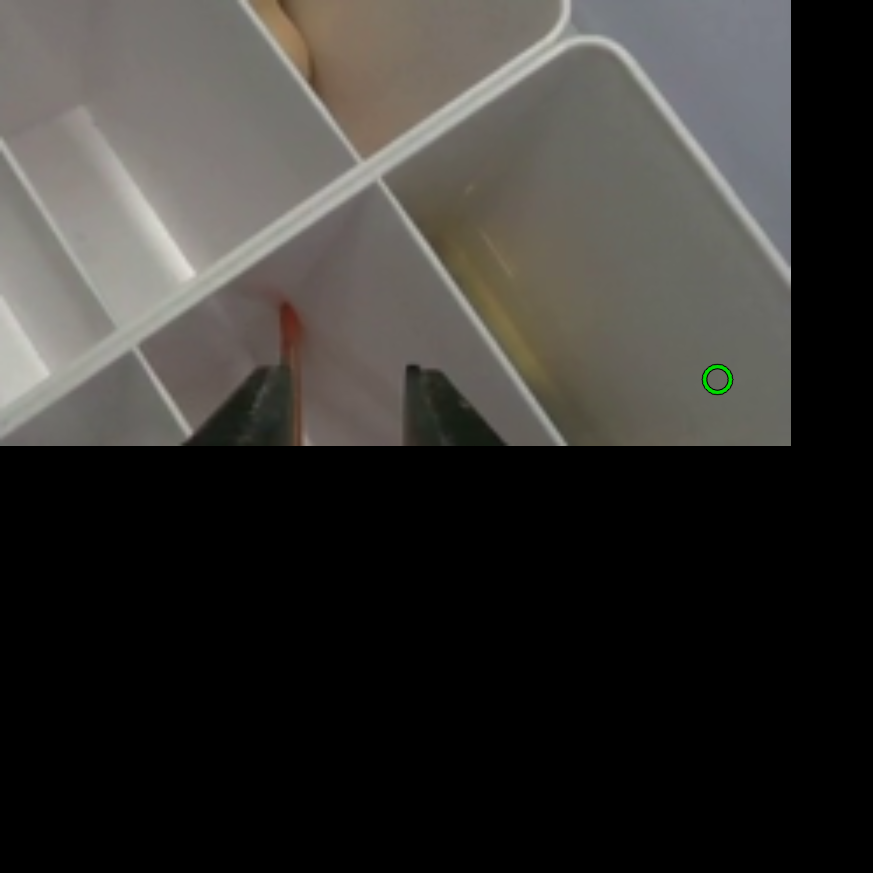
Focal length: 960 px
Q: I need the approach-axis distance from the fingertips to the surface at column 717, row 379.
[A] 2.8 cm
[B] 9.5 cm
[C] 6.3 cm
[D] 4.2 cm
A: A
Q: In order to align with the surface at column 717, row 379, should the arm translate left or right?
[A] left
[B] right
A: B
